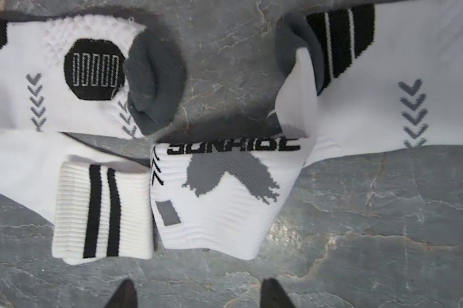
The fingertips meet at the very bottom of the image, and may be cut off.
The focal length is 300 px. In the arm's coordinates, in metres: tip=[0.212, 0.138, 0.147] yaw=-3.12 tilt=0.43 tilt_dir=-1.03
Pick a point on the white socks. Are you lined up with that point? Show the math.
White socks: pixel (228, 202)
Going straight down, the gripper lands at: (231, 200)
Gap right in the picture ≈ -0.002 m
Gap up in the picture ≈ -0.002 m
Picture right, in the arm's axes = (cos(yaw), sin(yaw)) = (cos(-3.12), sin(-3.12)) = (-1.000, -0.022)
Picture up, in the arm's axes = (-sin(yaw), cos(yaw)) = (0.022, -1.000)
Move = gap right · picture right + gap up · picture up = -0.002 · (-1.000, -0.022) + (-0.002) · (0.022, -1.000) = (0.002, 0.002) m
Goal = tip + move = (0.212, 0.138) + (0.002, 0.002) = (0.214, 0.140) m
Distance to move = √(0.002² + 0.002²) = 0.003 m
Lined up (within 0.02 m)? 0.003 < 0.02, so yes
